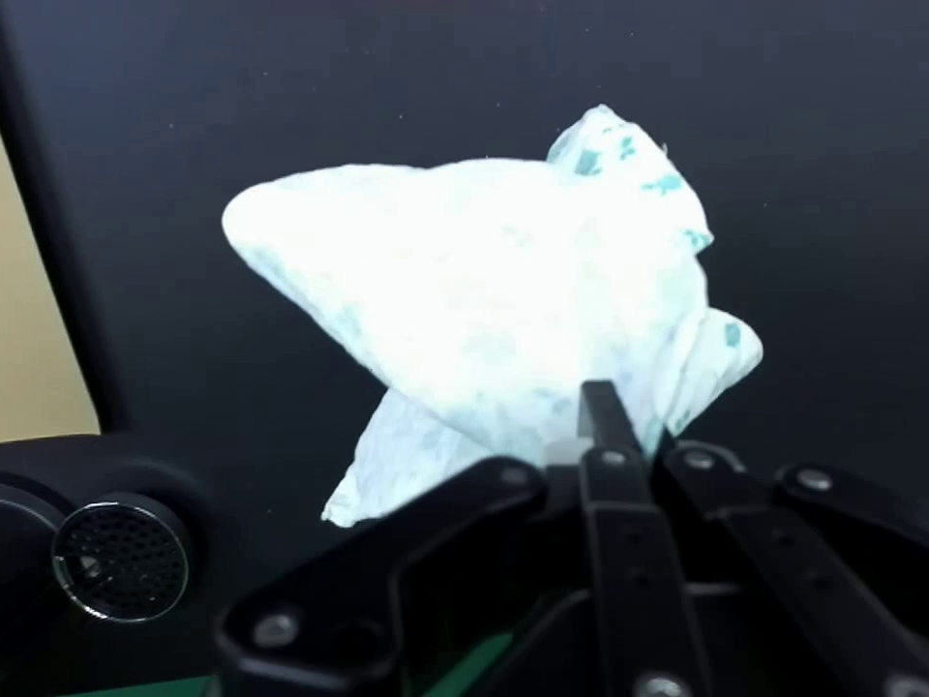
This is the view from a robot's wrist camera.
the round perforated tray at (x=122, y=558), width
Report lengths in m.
Something like 0.095 m.

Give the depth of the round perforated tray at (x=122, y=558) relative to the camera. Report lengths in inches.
Roughly 18.9 in from the viewpoint.

